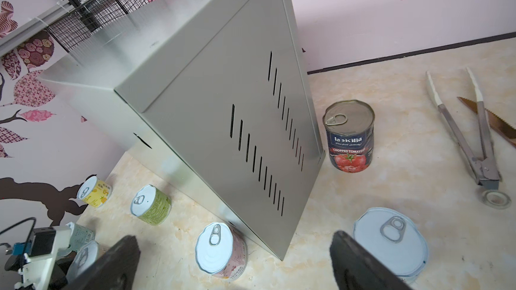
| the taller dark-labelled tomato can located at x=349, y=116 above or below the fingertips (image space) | above |
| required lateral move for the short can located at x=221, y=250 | left |
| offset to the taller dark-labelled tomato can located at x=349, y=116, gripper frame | right 193 millimeters; down 42 millimeters; forward 235 millimeters |
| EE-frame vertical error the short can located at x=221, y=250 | down 226 millimeters |
